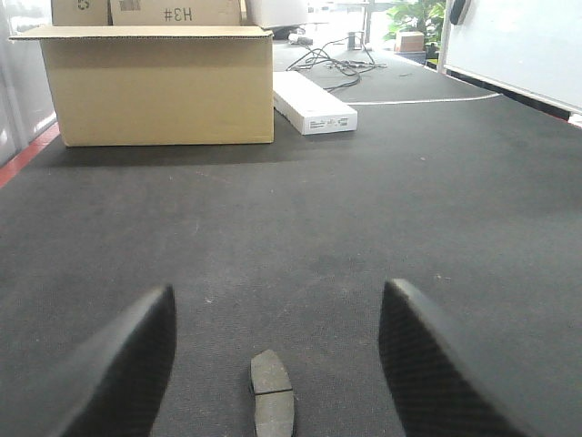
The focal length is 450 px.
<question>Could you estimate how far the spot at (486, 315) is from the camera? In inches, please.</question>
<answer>17.2</answer>
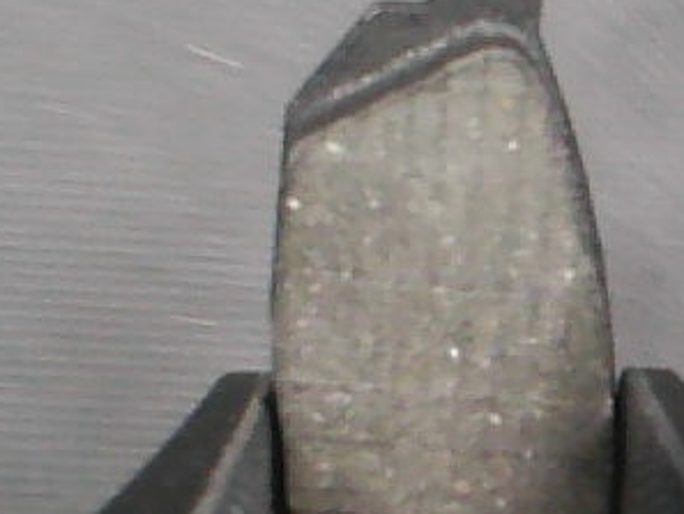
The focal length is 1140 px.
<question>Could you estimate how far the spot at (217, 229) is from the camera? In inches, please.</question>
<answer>7.7</answer>
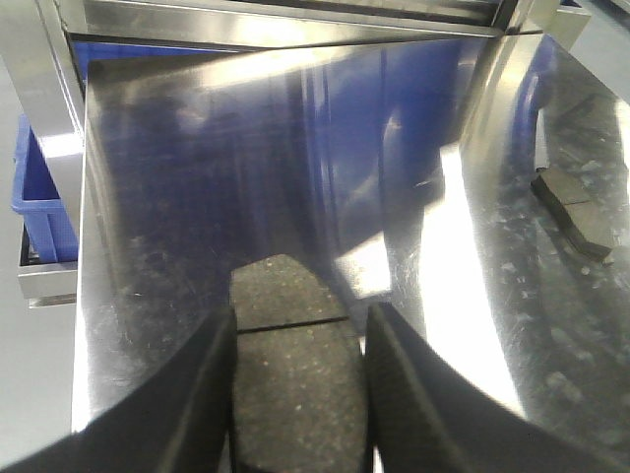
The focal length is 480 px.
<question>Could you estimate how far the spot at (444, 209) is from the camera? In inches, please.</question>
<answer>17.2</answer>
